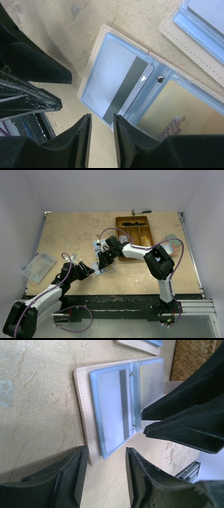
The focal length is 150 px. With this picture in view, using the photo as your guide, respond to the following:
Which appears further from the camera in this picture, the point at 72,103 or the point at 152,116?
the point at 72,103

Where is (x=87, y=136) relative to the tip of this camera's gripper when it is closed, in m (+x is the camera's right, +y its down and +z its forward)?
(-0.008, -0.001, -0.043)

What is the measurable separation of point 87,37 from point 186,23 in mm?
110

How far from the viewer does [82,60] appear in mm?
197

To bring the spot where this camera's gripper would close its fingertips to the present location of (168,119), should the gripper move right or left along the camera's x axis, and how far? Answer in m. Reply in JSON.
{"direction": "right", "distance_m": 0.063}

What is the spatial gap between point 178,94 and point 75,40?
0.140m

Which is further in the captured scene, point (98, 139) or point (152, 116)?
point (98, 139)

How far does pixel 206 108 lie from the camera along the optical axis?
126 mm

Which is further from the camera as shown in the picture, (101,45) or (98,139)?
(98,139)

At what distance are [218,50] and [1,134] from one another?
0.570 meters

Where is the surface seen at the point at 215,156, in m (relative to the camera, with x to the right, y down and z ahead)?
(0.021, 0.015, 0.032)

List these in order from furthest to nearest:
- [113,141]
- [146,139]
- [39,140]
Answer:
1. [39,140]
2. [113,141]
3. [146,139]

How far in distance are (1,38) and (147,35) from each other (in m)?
0.150

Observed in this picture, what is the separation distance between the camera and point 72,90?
0.220 m

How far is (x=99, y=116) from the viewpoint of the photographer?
0.187 metres

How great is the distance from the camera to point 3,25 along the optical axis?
14.7cm

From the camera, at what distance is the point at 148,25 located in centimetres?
14.0

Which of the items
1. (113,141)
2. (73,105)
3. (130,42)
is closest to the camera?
(130,42)

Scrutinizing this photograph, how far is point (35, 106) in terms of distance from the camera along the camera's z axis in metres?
0.148

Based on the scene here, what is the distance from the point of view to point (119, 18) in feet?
0.508

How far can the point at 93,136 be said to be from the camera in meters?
0.214

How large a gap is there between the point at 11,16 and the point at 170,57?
0.312m

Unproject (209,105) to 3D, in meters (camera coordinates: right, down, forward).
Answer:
(0.078, 0.018, 0.124)

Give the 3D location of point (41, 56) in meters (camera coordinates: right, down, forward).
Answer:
(-0.080, -0.031, 0.167)

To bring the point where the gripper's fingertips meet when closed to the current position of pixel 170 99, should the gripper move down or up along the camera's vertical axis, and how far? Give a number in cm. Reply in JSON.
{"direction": "up", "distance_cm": 2.4}

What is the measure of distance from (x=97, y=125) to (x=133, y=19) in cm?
13.7

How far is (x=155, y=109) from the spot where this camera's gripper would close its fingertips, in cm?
5.4
